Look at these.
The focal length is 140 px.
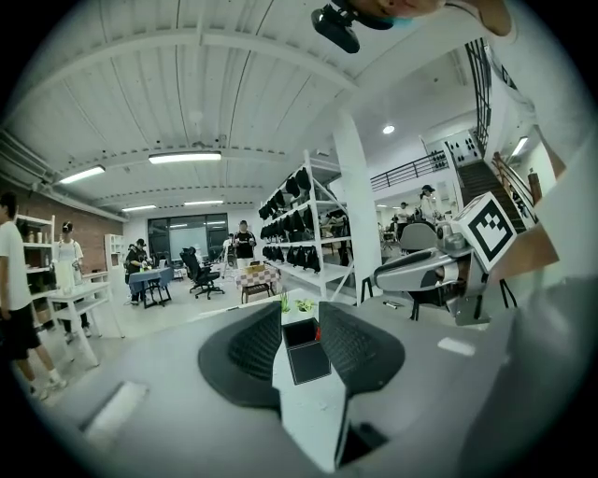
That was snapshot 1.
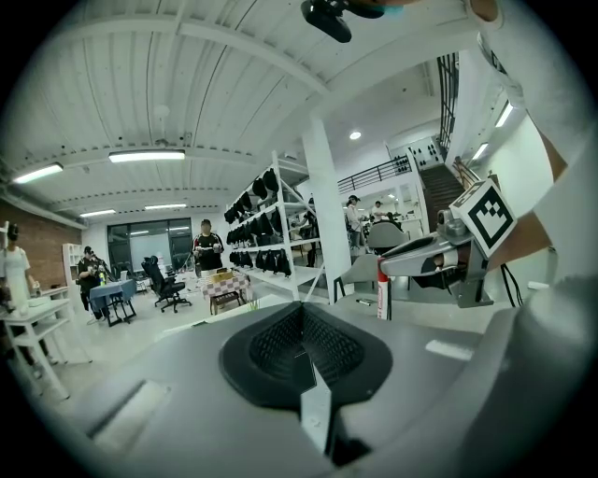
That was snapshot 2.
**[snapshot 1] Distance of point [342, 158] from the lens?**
around 1.51 m

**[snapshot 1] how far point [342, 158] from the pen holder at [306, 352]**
around 1.78 m

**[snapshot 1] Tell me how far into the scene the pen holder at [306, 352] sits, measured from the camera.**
around 0.23 m

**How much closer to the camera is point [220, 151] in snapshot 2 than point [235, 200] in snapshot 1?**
2.50 m

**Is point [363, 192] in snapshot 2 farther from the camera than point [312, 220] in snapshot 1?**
yes

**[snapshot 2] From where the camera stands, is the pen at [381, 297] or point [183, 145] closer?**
the pen at [381, 297]

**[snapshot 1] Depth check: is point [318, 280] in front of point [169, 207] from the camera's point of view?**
yes

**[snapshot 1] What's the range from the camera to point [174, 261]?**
around 3.83 m

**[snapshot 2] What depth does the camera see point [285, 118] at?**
around 1.78 m

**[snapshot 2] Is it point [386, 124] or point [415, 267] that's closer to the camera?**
point [415, 267]

